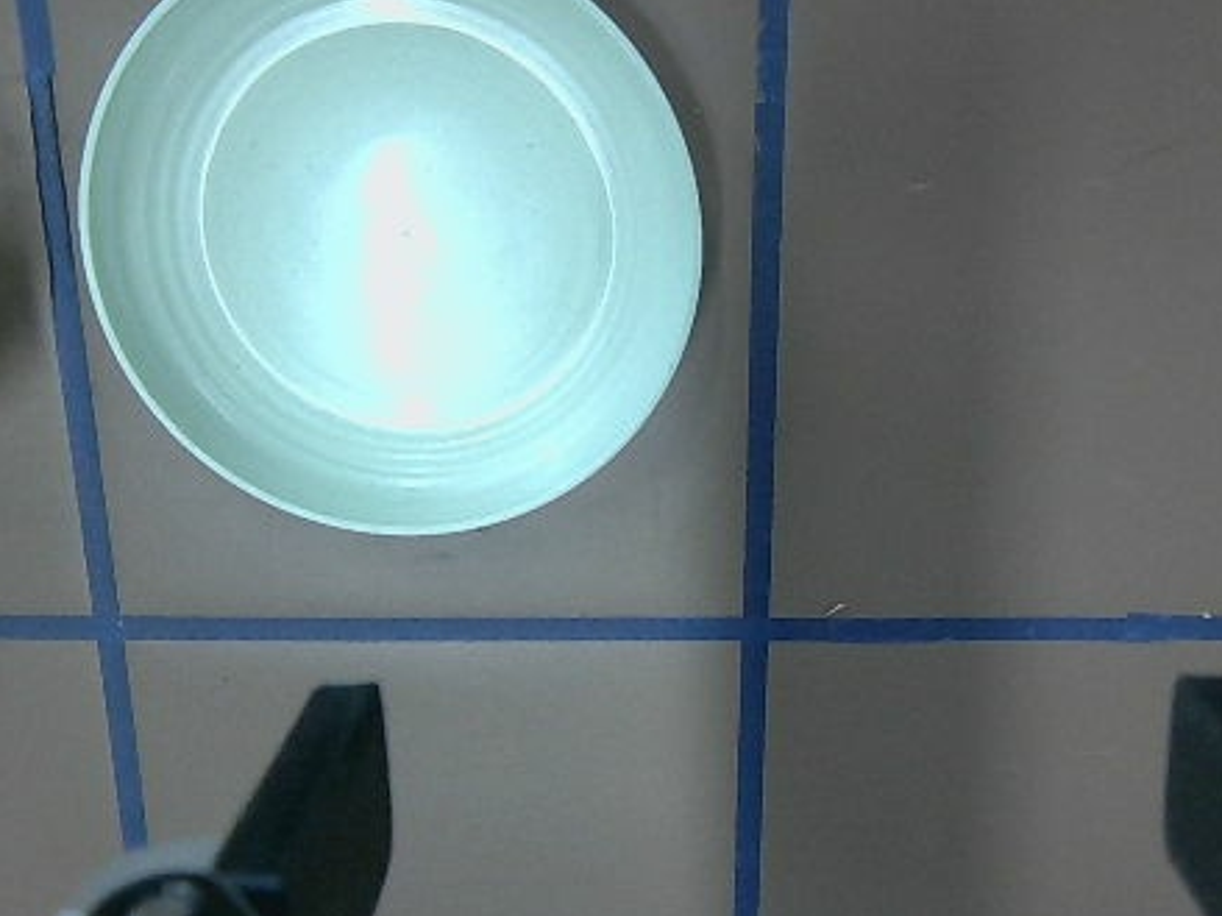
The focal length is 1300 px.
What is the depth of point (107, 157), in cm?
40.9
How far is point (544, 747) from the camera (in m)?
0.498
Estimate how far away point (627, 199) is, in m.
0.426
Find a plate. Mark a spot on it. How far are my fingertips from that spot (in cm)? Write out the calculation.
Where the fingertips would meet: pixel (775, 707), depth ≈ 15.9 cm
Plate: pixel (391, 221), depth ≈ 43.3 cm
Forward = object depth − fingertip depth = 43.3 − 15.9 = 27.4 cm
Right of the fingertips ≈ -10.8 cm
Down from the fingertips ≈ -9.5 cm
Distance = √(forward² + right² + down²) = √(27.4² + (-10.8)² + (-9.5)²) = 30.9 cm
